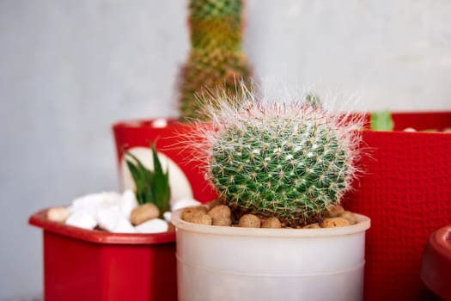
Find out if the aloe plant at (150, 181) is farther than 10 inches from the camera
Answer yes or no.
yes

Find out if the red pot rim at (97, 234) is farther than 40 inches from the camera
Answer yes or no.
no

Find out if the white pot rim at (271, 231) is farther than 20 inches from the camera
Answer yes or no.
no

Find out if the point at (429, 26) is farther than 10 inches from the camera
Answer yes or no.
yes

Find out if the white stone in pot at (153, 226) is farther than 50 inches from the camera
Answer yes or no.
no

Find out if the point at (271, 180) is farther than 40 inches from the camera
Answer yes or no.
no

